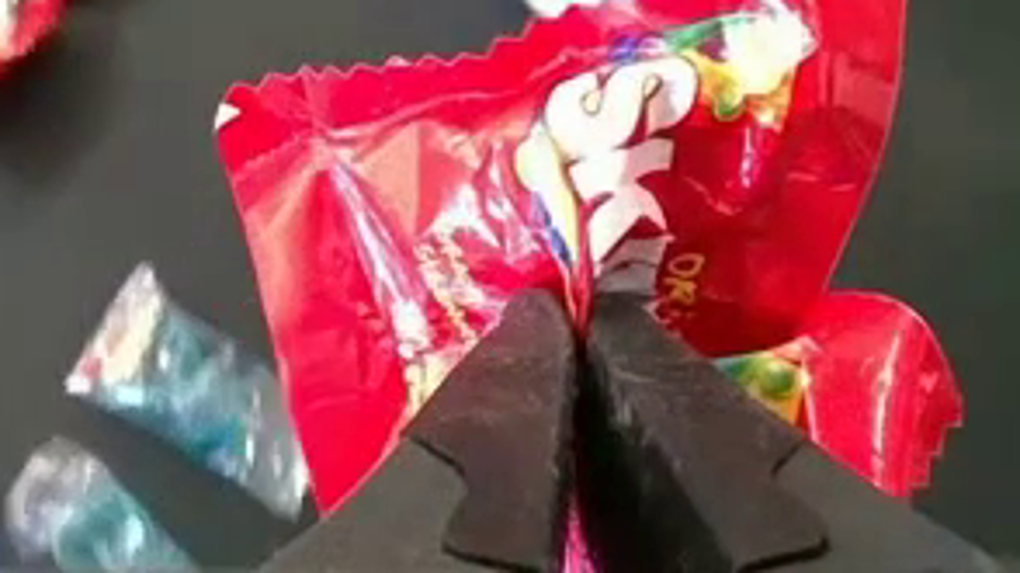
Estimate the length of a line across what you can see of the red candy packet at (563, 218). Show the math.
Real size ≈ 6.4 cm
Edges: (265, 301), (888, 130)
Size in pixels = √((888 - 265)² + (301 - 130)²) = 646 px
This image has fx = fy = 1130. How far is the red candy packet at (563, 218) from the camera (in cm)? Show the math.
Depth = focal length × real size / size in pixels = 1130 × 6.4 / 646 = 11.2 cm
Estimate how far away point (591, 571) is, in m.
0.10
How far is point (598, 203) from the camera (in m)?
0.10
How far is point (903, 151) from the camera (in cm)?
38.0
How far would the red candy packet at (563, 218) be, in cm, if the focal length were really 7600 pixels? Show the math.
Depth = focal length × real size / size in pixels = 7600 × 6.4 / 646 = 75.3 cm
